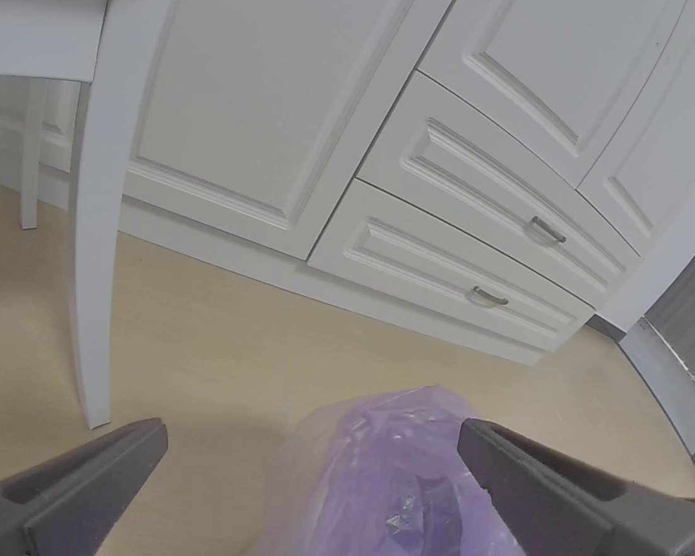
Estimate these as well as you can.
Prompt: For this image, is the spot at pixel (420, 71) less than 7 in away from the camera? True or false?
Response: False.

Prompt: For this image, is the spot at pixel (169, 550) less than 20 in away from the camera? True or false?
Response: True.

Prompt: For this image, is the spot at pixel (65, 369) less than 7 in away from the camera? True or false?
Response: False.

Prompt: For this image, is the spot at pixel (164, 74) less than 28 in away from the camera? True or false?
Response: True.

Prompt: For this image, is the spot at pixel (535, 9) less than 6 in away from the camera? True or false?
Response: False.

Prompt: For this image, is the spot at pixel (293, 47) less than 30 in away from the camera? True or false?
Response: True.

